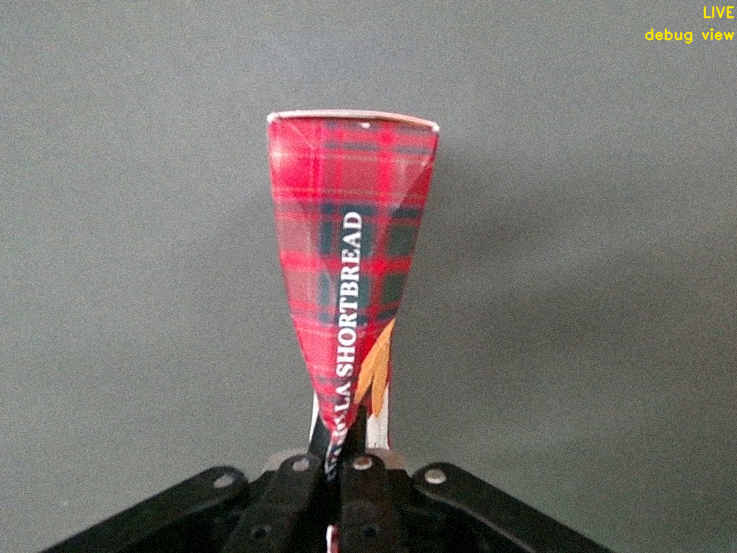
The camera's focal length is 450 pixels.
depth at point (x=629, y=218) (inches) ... 10.9
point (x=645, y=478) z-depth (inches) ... 13.3
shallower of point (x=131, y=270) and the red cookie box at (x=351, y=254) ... red cookie box at (x=351, y=254)
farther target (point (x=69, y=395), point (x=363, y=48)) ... point (x=69, y=395)
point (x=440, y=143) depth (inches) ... 10.4
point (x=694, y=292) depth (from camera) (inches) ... 11.4
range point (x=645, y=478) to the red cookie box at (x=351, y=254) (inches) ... 13.5
